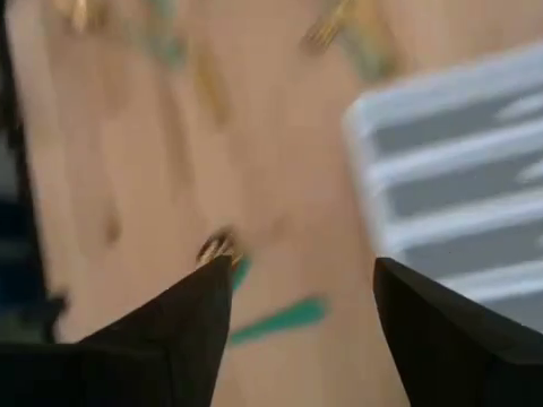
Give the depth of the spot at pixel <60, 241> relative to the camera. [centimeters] about 38.7 cm
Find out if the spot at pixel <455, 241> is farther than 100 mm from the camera yes
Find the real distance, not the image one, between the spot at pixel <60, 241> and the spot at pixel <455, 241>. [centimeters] about 39.1 cm
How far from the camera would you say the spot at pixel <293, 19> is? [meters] about 0.368 m
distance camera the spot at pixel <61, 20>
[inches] about 16.4 in
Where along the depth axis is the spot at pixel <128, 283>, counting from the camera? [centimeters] about 37.0 cm
